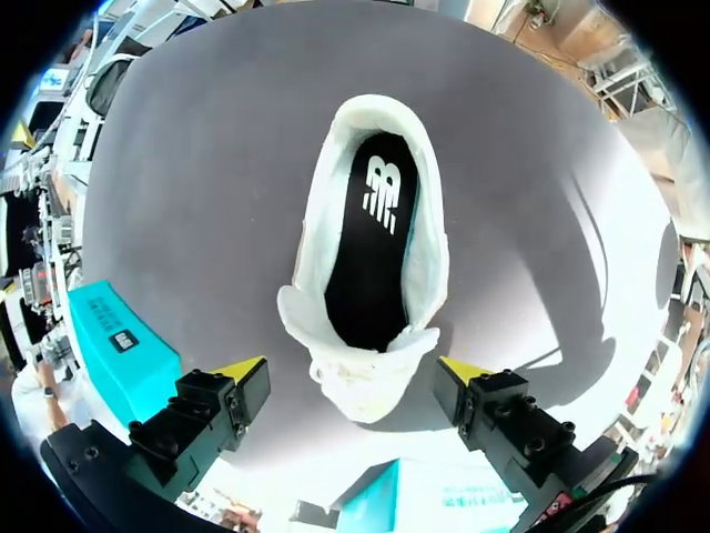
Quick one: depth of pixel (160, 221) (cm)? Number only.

27.3

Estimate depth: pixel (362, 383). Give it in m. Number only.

0.172

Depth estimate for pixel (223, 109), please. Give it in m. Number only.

0.225

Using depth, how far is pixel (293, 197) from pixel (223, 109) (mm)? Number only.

181

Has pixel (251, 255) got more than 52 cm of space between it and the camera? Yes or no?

no

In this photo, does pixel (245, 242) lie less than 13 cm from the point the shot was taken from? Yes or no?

no

